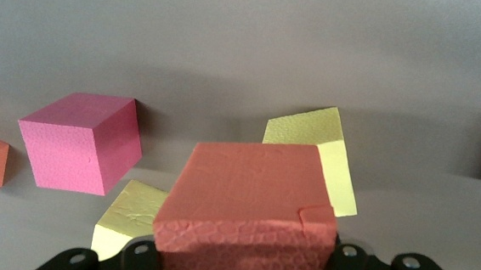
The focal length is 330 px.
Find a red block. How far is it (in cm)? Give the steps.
Position in the image: (244, 225)
Edge pixels: (154, 224), (336, 224)
Size in the image = 336 - 154 = 182 px
Real size ≈ 5.9 cm
Depth = focal length · real size / size in the image = 330 · 5.9 / 182 = 10.7 cm
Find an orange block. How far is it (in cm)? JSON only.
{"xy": [4, 146], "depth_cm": 32.2}
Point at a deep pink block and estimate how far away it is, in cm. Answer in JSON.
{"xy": [82, 139], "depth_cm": 24.0}
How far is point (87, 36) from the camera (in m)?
0.27
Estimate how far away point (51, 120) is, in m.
0.24
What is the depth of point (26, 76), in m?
0.29
